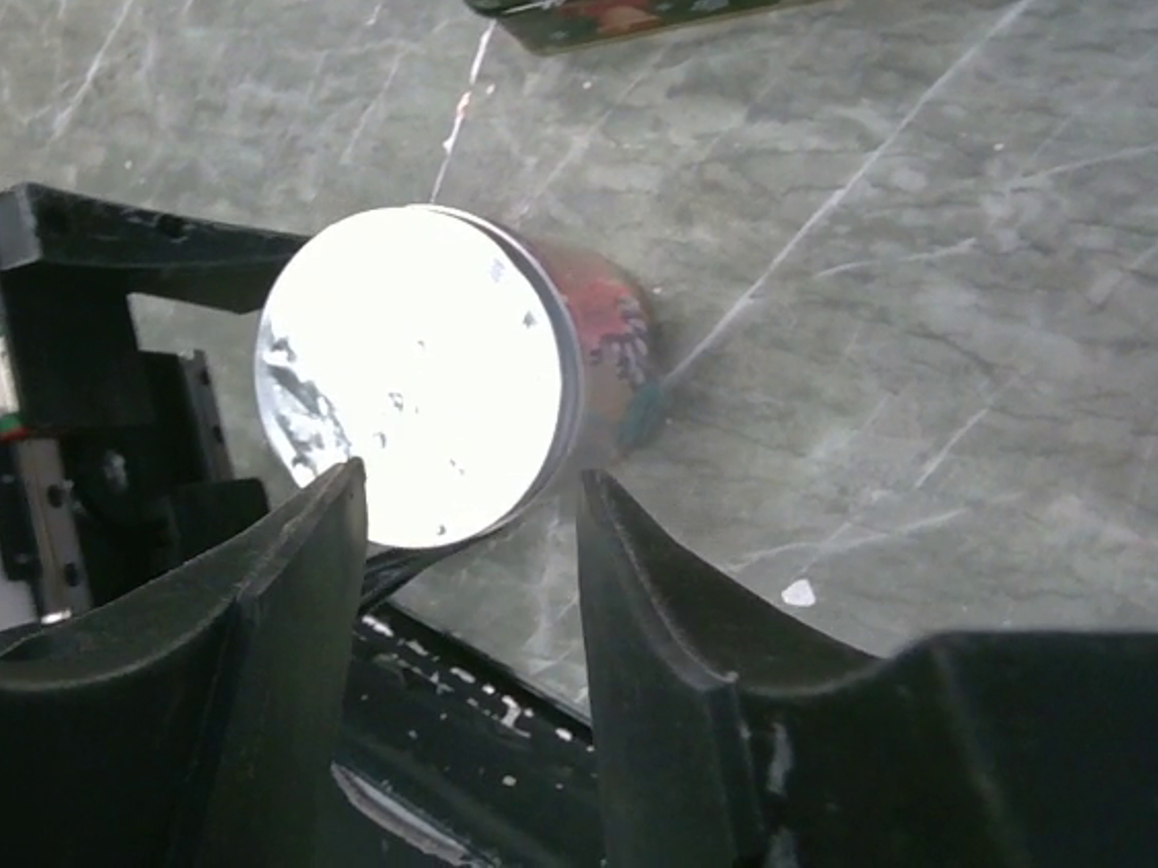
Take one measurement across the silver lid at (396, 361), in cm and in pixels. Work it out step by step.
Real size: about 8.3 cm
Endpoints: (282, 275), (540, 470)
Size in the image = sqrt((540 - 282)^2 + (470 - 275)^2) = 323 px
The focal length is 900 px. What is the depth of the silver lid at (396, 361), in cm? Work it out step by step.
Distance from the camera = focal length * real size / size in the image = 900 * 8.3 / 323 = 23.1 cm
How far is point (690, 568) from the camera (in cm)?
9.8
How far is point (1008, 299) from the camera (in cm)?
26.0
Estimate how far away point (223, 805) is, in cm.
7.2
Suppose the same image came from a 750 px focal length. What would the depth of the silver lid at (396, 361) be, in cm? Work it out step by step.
Distance from the camera = focal length * real size / size in the image = 750 * 8.3 / 323 = 19.3 cm
